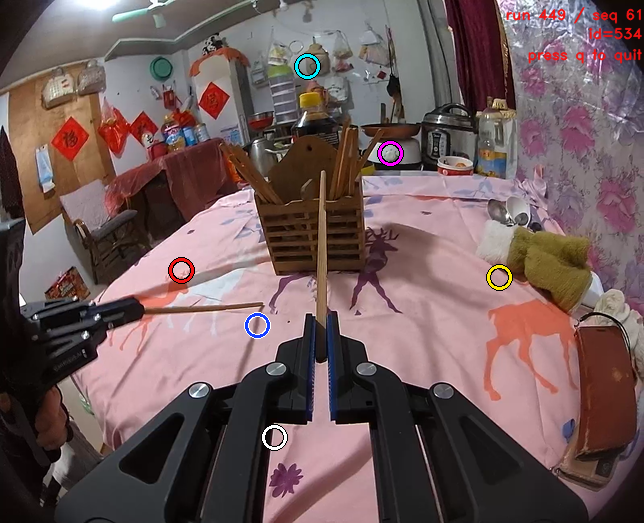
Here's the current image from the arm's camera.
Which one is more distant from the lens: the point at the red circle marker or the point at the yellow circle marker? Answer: The point at the red circle marker
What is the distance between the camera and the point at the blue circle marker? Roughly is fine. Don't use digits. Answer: Two hundred ninety-eight millimetres
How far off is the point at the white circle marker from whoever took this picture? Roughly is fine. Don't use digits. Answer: One hundred seventy-one millimetres
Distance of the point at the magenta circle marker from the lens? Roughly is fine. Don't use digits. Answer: Eight hundred sixty-three millimetres
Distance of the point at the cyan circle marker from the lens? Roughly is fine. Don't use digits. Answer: One thousand nine hundred fifty-six millimetres
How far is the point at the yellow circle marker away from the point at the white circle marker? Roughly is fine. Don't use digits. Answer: Three hundred twenty-four millimetres
